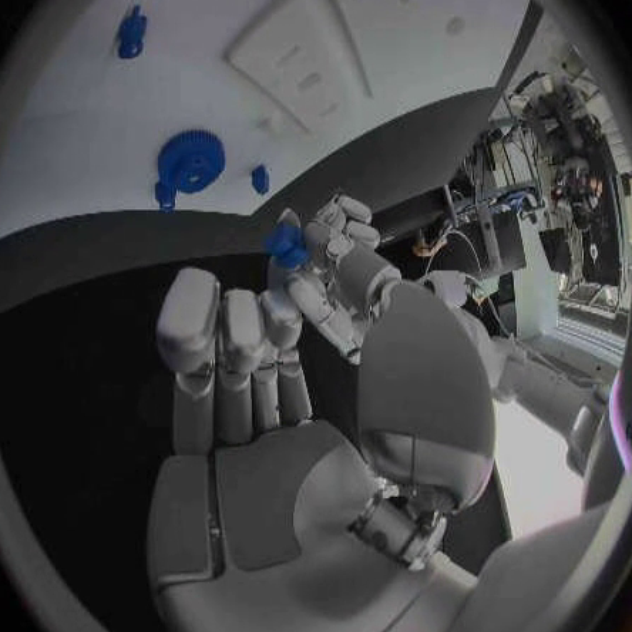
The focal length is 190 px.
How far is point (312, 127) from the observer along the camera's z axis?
152 mm

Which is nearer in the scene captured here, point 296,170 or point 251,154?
point 251,154

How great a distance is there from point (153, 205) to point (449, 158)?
51.1 centimetres

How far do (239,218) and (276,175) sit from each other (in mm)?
121

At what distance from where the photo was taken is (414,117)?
0.17m

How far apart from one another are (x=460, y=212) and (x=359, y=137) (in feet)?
3.90

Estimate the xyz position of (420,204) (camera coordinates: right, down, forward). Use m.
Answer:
(0.716, -0.607, 1.108)

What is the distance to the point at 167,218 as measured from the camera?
195mm

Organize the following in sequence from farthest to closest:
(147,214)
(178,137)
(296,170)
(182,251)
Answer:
(182,251)
(296,170)
(147,214)
(178,137)

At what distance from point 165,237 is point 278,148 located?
21.0 cm

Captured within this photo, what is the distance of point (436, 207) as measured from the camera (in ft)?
3.48

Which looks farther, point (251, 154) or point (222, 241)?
point (222, 241)

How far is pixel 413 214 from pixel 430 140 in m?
1.12

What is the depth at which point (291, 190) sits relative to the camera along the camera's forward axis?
0.28 m

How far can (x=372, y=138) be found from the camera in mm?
205

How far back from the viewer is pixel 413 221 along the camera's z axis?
118.9 centimetres

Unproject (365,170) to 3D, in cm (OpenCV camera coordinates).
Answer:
(8.7, -20.4, 29.2)

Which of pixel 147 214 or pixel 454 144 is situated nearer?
pixel 147 214

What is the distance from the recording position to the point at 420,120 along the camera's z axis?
175 millimetres

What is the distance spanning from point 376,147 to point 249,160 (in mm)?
179

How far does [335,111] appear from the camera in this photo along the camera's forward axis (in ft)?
0.46

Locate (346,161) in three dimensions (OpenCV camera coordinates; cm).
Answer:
(4.7, -18.6, 25.1)

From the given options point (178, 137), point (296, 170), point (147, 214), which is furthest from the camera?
point (296, 170)
